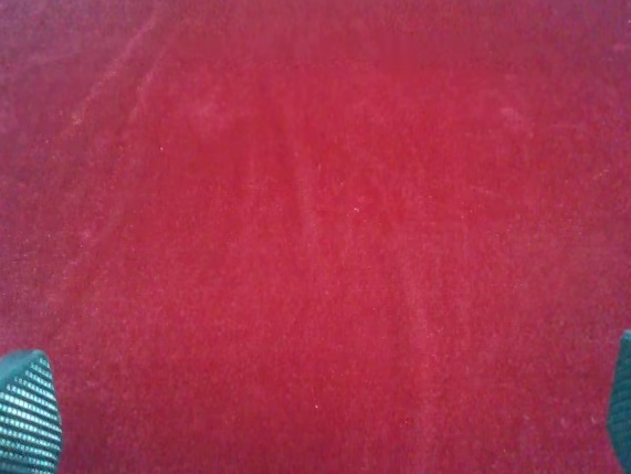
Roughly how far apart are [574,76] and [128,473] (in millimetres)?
419

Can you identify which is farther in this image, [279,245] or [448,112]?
[448,112]

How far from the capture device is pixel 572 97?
50.8 centimetres

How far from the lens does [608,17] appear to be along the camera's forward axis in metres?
0.563

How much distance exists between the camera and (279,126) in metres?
0.481

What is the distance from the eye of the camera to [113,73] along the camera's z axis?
0.502 metres

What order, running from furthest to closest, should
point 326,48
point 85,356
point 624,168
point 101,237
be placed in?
point 326,48, point 624,168, point 101,237, point 85,356

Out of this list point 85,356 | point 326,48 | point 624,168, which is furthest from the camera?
point 326,48

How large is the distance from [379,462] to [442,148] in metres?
0.224

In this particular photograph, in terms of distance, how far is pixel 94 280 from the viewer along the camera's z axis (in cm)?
40.6

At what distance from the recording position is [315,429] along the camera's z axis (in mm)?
362

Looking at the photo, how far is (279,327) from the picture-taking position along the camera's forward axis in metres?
0.394

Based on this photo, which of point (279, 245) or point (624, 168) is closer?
point (279, 245)

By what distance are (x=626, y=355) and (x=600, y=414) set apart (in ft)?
0.941

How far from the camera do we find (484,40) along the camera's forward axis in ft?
1.772

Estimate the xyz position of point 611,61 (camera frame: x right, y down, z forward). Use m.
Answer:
(0.232, -0.138, 0.533)

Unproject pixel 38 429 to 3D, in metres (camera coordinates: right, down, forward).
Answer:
(-0.046, 0.032, 0.112)

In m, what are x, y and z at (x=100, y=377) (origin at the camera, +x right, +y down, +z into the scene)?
(-0.118, 0.077, 0.373)

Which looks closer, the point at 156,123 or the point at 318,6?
the point at 156,123

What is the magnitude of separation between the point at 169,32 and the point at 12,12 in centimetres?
12.5

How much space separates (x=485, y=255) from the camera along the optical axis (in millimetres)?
427

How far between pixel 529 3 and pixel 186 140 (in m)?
0.314

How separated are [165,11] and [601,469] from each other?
446 mm
